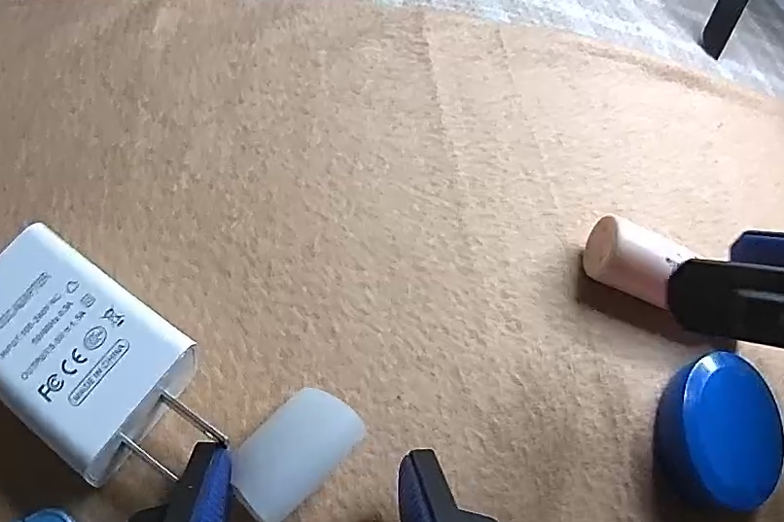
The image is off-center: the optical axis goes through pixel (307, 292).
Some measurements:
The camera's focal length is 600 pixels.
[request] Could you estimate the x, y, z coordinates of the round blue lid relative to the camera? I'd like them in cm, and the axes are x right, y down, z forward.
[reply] (11.4, 3.3, 13.7)
